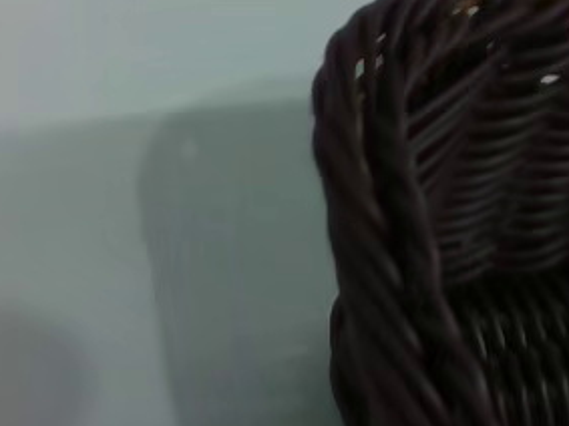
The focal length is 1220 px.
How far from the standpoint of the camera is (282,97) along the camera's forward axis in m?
0.43

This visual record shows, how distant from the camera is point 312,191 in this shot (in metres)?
0.41

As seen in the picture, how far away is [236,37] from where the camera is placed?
436 millimetres

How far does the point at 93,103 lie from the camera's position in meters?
0.41

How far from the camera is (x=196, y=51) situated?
428mm

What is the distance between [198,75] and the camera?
0.42 metres

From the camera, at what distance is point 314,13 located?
452 millimetres
